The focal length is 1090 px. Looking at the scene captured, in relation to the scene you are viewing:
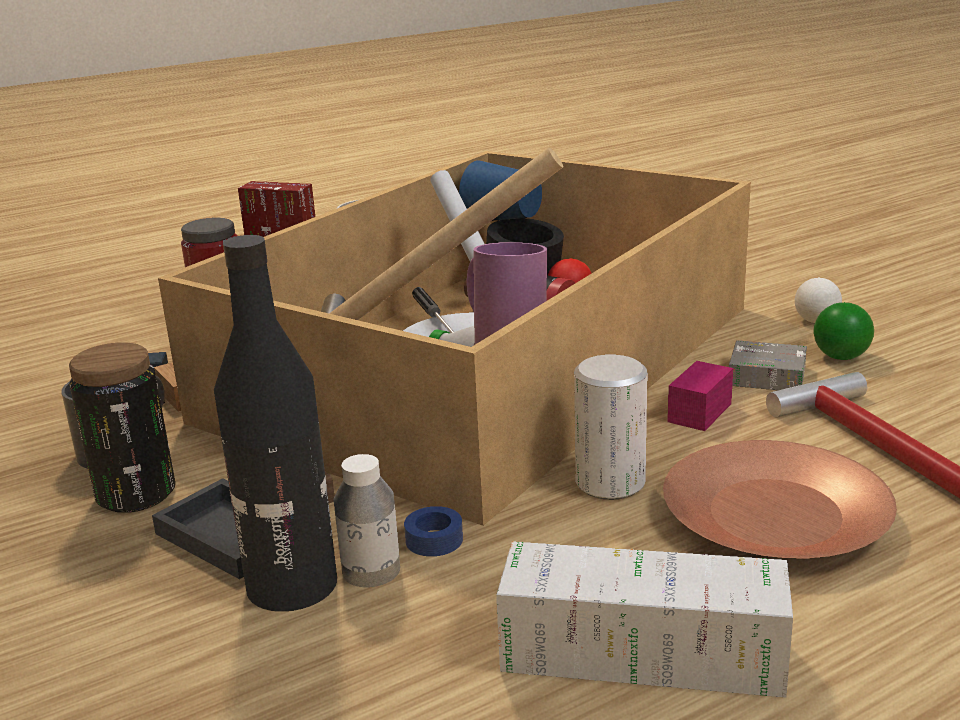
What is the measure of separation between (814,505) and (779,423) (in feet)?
0.548

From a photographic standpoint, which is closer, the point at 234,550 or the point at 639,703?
the point at 639,703

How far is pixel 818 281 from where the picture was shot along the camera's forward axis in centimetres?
135.3

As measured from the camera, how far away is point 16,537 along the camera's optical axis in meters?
1.006

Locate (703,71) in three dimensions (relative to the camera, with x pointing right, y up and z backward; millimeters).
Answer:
(620, 800, -3037)

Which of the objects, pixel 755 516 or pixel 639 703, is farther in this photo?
pixel 755 516

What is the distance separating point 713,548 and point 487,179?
2.277ft

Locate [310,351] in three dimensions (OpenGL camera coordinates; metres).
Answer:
(-0.160, 0.008, -1.036)

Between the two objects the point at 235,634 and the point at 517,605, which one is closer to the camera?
the point at 517,605

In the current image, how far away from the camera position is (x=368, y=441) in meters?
1.035

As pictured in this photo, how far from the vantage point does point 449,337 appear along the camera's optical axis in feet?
3.920

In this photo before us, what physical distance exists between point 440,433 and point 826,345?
1.701 feet

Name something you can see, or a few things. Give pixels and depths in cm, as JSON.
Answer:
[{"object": "box", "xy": [767, 365], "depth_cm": 120.5}, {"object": "ball", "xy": [843, 331], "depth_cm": 123.4}]

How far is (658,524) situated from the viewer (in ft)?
3.202

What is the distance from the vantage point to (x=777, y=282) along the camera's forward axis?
151.4cm

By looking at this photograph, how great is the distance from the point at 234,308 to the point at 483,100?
2.101 metres

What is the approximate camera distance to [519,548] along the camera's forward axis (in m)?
0.828

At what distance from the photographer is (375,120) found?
8.654 feet
